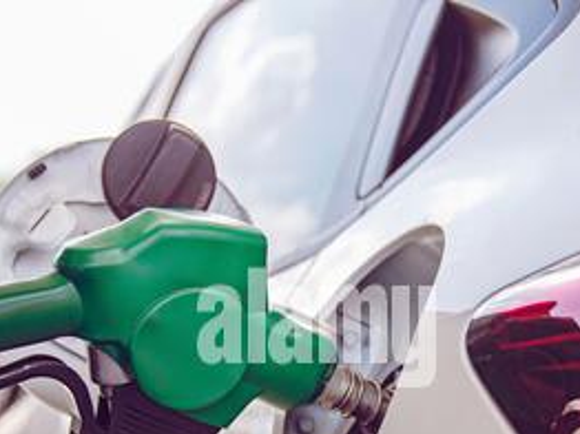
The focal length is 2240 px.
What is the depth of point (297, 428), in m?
1.49
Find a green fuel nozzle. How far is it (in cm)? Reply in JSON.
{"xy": [129, 315], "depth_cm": 119.9}
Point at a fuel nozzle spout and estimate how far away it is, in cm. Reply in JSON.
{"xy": [355, 397], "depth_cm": 130.7}
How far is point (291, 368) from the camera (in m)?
1.26
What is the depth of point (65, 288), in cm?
119.3
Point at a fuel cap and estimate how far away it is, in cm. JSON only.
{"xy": [158, 169], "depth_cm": 131.7}
